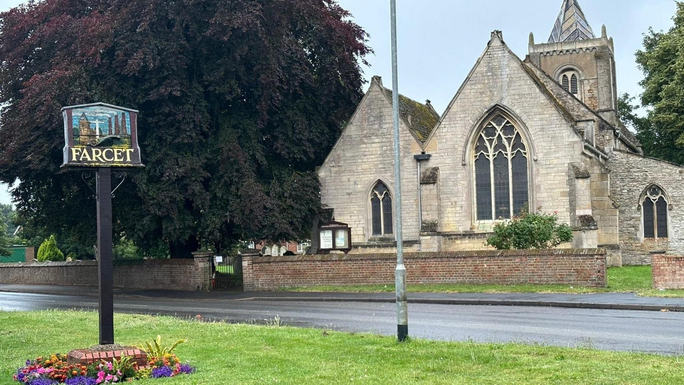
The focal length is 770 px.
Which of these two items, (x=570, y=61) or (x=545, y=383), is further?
(x=570, y=61)

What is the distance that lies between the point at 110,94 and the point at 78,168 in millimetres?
20067

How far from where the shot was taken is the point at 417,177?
1337 inches

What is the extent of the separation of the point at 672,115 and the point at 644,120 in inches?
595

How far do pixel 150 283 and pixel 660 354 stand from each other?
2619 cm

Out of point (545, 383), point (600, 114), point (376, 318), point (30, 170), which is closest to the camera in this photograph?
point (545, 383)

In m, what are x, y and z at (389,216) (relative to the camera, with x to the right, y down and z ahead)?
(2.13, 1.07, 34.84)

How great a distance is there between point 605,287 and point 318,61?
58.4ft

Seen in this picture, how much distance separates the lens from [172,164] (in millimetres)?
29672

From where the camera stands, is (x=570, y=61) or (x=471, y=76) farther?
(x=570, y=61)

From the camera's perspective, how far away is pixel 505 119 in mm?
33125

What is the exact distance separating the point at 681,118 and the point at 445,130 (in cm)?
1734

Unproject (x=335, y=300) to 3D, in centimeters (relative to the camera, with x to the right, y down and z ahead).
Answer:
(-19, 332, 2369)

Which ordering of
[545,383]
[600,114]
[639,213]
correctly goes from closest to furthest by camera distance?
1. [545,383]
2. [639,213]
3. [600,114]

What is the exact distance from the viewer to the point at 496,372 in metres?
9.43

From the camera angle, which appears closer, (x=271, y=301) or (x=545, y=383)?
(x=545, y=383)

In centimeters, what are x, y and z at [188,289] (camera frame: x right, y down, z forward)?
(-628, 396, 3170)

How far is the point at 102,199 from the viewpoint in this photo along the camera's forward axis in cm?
1113

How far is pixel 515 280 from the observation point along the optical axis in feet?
83.4

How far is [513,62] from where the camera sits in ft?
107

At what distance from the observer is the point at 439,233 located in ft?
107

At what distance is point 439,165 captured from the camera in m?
33.7

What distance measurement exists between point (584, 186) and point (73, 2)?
22.2 meters
